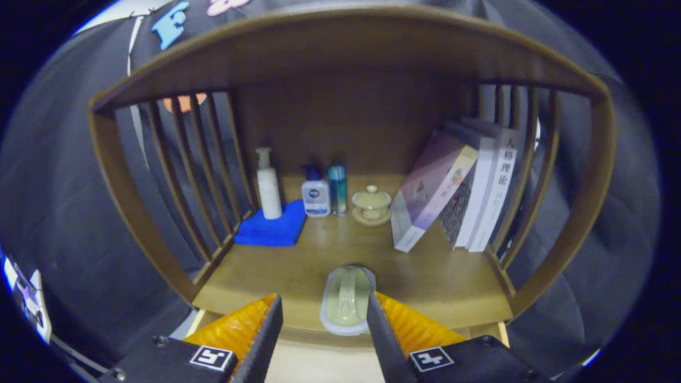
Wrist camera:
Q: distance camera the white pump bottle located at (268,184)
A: 48.3 centimeters
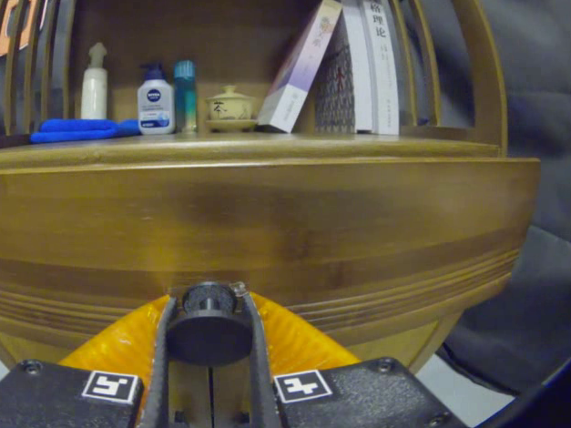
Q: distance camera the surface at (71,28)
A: 31.6 centimeters
